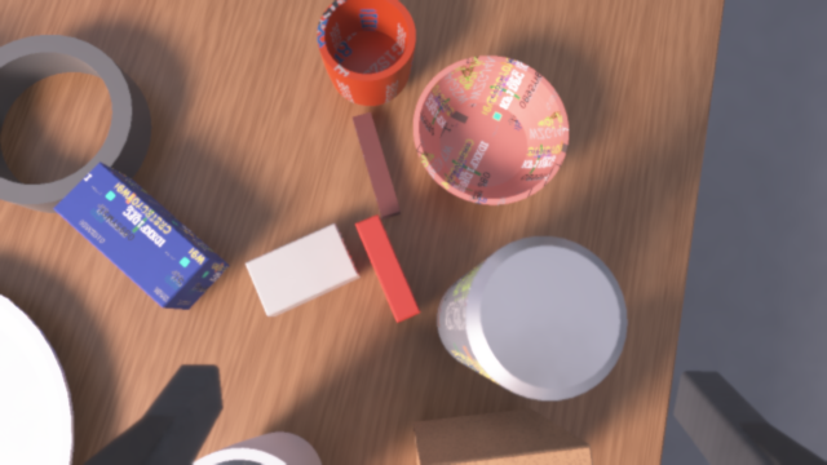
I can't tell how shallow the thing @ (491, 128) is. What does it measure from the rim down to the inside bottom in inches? 1.0
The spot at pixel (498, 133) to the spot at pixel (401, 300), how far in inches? 4.6
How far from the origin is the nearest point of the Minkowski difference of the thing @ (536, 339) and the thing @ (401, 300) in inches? 0.4
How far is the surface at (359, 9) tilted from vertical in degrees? 2
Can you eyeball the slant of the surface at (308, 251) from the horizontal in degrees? 0
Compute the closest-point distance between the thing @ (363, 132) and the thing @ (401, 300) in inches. 0.2
